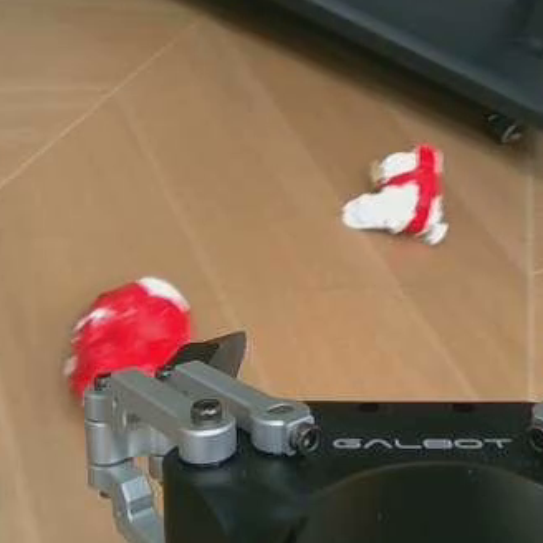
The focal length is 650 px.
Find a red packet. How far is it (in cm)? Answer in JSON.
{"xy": [129, 331], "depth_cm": 36.2}
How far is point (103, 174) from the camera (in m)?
0.492
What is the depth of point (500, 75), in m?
0.703
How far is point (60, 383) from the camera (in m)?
0.362
